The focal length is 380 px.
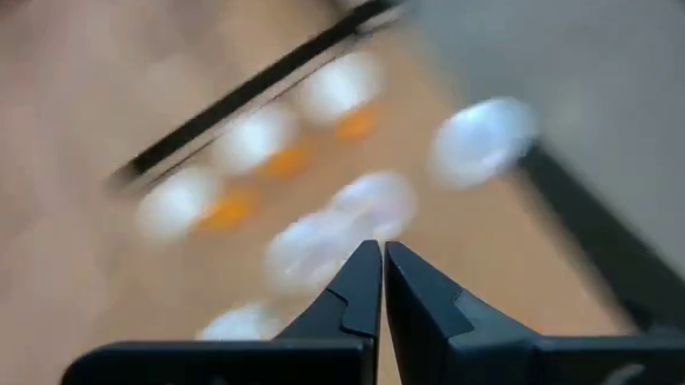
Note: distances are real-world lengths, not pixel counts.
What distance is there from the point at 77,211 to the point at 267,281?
0.31m

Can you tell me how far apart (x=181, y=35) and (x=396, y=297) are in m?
0.46

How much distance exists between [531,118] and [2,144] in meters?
1.27

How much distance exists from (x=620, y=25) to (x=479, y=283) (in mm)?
1441

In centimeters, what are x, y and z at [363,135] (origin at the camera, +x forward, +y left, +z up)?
(25.1, -1.4, 3.7)

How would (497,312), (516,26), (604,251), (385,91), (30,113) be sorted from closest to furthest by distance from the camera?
(497,312) → (385,91) → (30,113) → (604,251) → (516,26)

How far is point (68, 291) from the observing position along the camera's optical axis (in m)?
0.42

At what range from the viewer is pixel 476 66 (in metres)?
1.27

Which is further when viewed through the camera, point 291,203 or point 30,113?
point 30,113

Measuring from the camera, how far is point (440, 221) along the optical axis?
9.33 inches

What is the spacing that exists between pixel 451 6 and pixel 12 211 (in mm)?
1338

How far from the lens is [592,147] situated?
3.866ft

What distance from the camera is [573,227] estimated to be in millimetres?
677

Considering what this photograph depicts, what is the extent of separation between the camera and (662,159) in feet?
3.76

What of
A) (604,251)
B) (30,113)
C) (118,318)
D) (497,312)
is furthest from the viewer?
(604,251)

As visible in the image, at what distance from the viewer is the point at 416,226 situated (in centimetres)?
23.9

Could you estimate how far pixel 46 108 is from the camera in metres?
0.46

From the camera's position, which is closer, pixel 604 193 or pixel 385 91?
pixel 385 91

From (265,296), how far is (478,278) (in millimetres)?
132

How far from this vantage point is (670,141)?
1153mm

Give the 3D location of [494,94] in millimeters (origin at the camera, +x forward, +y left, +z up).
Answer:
(1248, -499, 320)

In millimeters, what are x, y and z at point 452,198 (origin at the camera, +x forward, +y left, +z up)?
(238, -69, -4)

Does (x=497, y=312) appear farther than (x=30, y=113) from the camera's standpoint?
No
